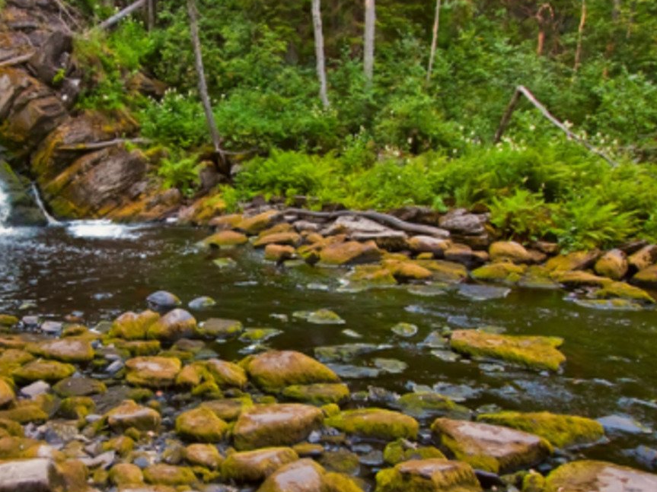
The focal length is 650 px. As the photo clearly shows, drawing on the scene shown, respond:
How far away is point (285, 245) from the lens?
41.5 feet

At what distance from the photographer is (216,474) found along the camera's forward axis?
4188 millimetres

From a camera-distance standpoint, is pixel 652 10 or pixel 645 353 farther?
pixel 652 10

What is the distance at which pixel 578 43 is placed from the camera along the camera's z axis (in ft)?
80.9

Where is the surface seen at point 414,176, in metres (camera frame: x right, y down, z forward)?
(1.64, -1.42, 14.48)

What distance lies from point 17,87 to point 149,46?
19.5ft

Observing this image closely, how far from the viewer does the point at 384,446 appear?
15.9 ft

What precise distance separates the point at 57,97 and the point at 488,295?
43.8 feet

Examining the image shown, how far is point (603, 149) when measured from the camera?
14.8 meters

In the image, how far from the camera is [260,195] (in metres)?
16.6

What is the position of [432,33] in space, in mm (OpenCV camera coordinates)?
(3551, -7897, 26262)

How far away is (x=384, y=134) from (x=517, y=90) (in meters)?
3.50

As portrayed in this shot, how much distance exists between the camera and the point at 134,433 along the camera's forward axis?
182 inches

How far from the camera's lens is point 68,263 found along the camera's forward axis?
36.4 feet

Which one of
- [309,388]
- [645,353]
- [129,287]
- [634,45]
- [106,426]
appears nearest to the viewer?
[106,426]

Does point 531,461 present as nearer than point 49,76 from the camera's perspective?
Yes

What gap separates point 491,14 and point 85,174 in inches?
735

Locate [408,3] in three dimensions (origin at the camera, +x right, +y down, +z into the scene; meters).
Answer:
(2.85, -9.66, 28.01)

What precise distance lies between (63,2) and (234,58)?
634 cm

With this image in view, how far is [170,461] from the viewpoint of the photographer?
4.31 meters

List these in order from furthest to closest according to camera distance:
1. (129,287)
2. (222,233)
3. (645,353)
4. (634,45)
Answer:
(634,45)
(222,233)
(129,287)
(645,353)

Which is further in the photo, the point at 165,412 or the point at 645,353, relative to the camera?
the point at 645,353

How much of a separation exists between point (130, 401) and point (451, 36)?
80.3 feet
